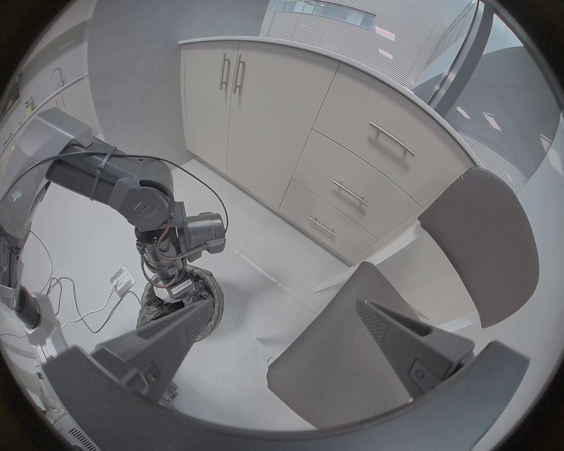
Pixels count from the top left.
> What's the depth to the surface at (x=207, y=271)?
(A) 27.1cm
(B) 44.0cm
(B) 44.0cm
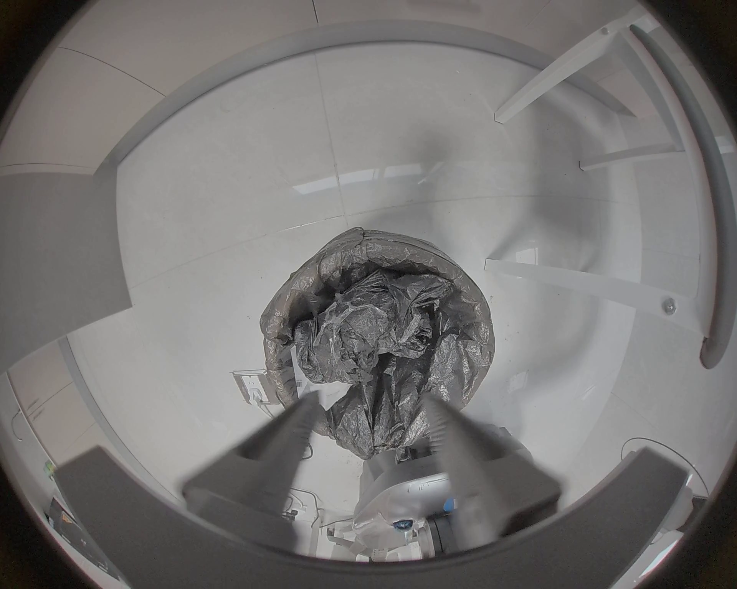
> What's the depth to the surface at (x=251, y=316)?
(A) 13.7cm
(B) 24.2cm
(C) 75.2cm
(D) 42.7cm
(D) 42.7cm
